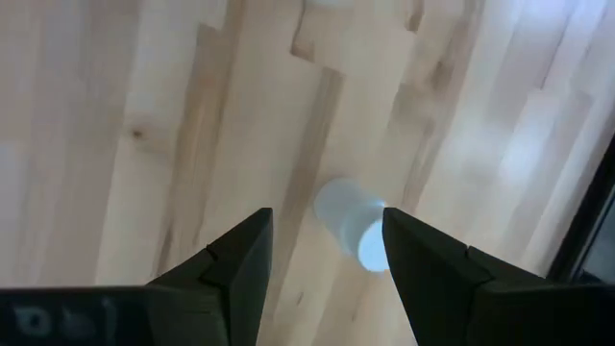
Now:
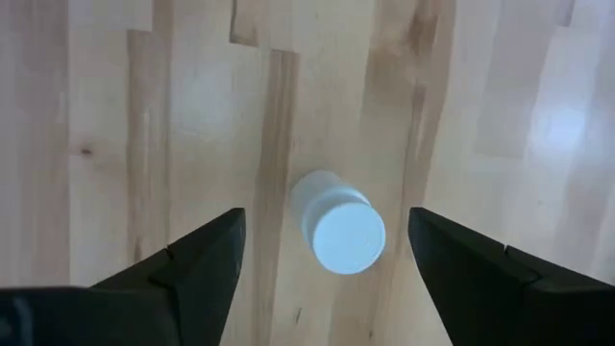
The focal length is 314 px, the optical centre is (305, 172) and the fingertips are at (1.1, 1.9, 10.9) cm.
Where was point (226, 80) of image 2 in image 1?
[280, 87]
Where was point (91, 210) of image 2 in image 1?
[133, 191]
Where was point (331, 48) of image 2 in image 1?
[371, 75]
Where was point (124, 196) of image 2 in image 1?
[167, 182]
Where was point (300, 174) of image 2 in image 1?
[326, 177]
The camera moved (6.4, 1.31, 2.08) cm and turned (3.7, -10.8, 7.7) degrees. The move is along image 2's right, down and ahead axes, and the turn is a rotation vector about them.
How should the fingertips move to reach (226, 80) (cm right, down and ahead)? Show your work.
In image 1: (280, 87)
Lens distortion: small
Corrected for the turn = (280, 87) rotated by (-3.7, 10.8, -7.7) degrees = (329, 109)
Disparity in x = 329 - 226 = 103 px
Pixels from centre = 329 - 305 = 24 px
Depth = (focal length * move right - pixels from centre * move ahead) / disparity = (314 * 6.4 - 24 * 2.08) / 103 = (2009.6 - 49.92) / 103 = 1959.68 / 103 = 19.0 cm
Right of the camera = (x - centre x) * depth / focal length = (226 - 305) * 19.0 / 314 = -4.8 cm
Down from the camera = (y - centre y) * depth / focal length = (80 - 172) * 19.0 / 314 = -5.6 cm
From the fingertips = (right, down, depth) - fingertips = (-4.8, -5.6, 19.0) - (1.1, 1.9, 10.9) = (-5.9, -7.5, 8.1) cm
Would the fingertips close on that exact spot? no
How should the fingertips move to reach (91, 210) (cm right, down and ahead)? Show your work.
In image 1: (133, 191)
Lens distortion: small
Corrected for the turn = (133, 191) rotated by (-3.7, 10.8, -7.7) degrees = (207, 227)
Disparity in x = 207 - 91 = 116 px
Pixels from centre = 207 - 305 = -98 px
Depth = (focal length * move right - pixels from centre * move ahead) / disparity = (314 * 6.4 - (-98) * 2.08) / 116 = (2009.6 - (-203.84)) / 116 = 2213.44 / 116 = 19.1 cm
Right of the camera ≈ -13.2 cm
Down from the camera ≈ 2.3 cm
From the fingertips = (right, down, depth) - fingertips = (-13.2, 2.3, 19.1) - (1.1, 1.9, 10.9) = (-14.3, 0.4, 8.2) cm
Would the fingertips close on that exact spot? no
